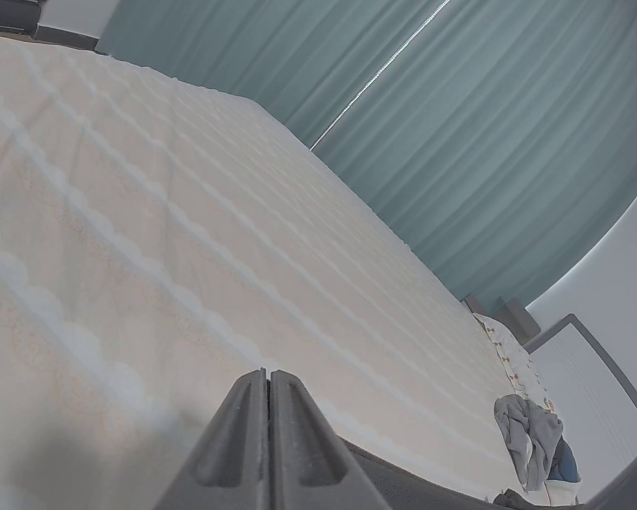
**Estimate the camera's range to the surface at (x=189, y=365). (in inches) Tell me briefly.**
That's 6.1 inches.

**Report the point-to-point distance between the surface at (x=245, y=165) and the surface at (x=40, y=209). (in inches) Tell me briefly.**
Straight line: 14.2 inches.

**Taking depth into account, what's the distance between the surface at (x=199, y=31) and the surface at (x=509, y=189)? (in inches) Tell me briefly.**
Best guess: 77.4 inches.

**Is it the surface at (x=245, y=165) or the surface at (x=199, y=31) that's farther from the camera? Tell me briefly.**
The surface at (x=199, y=31) is the farther one.

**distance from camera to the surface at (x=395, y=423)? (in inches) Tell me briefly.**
The camera is 10.9 inches from the surface at (x=395, y=423).

